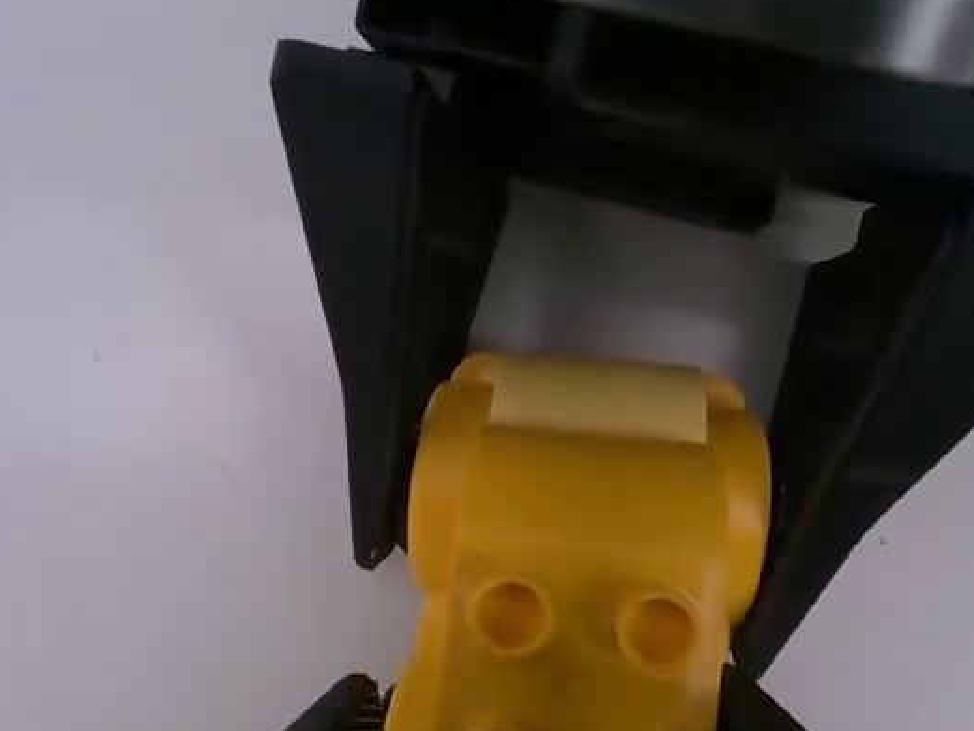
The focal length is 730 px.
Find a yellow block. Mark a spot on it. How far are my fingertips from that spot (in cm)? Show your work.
Where the fingertips would meet: at (540, 709), depth ≈ 9.5 cm
Yellow block: at (589, 507), depth ≈ 8.7 cm
Forward = object depth - fingertip depth = 8.7 - 9.5 = -0.8 cm
Right of the fingertips ≈ 0.6 cm
Down from the fingertips ≈ -2.7 cm
Total distance = √(forward² + right² + down²) = √((-0.8)² + 0.6² + (-2.7)²) = 2.9 cm
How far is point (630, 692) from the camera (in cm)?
8.1
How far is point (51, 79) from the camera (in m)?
0.160
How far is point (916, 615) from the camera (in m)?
0.138
